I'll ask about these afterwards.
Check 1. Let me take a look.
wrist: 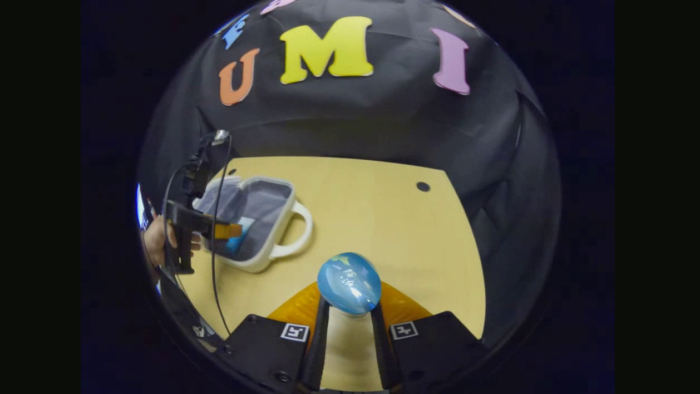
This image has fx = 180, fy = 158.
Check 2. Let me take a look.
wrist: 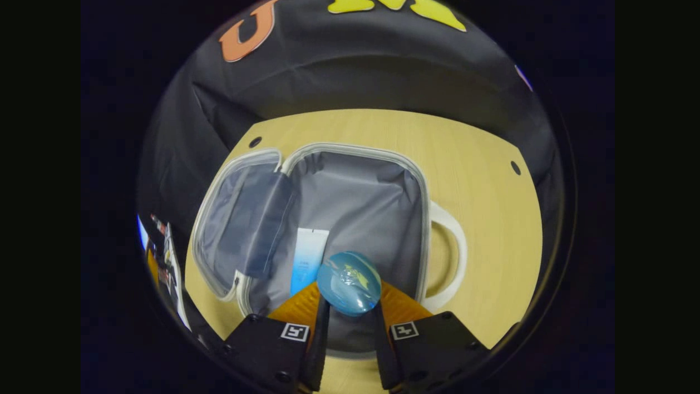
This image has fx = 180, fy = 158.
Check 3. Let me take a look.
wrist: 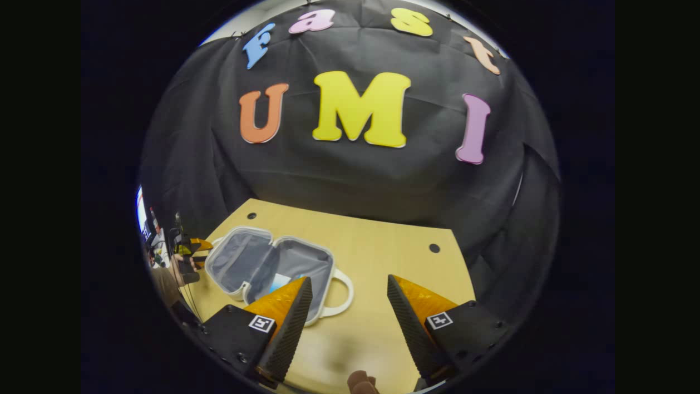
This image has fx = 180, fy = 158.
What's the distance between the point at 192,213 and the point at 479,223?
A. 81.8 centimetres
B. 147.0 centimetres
B
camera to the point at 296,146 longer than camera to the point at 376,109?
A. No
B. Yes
B
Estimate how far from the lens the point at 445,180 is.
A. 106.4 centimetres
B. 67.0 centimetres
B
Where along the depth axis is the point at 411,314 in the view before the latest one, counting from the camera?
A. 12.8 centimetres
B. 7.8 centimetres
B
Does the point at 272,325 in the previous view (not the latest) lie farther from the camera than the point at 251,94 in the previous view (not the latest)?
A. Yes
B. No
B
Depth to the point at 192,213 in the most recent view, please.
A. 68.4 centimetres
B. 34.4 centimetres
A
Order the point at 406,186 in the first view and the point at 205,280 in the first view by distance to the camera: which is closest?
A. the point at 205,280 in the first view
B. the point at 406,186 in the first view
A
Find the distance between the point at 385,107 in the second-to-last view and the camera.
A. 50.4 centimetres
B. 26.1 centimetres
A
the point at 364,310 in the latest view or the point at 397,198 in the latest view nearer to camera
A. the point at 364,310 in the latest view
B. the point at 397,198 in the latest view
A
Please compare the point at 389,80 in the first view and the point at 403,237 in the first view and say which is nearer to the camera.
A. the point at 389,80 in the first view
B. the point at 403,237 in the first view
B
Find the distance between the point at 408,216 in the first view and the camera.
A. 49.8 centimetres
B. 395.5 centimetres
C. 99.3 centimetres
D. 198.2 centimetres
A
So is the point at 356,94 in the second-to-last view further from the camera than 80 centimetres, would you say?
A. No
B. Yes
A
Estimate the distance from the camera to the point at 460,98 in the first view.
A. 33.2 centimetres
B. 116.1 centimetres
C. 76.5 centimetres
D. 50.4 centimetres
D
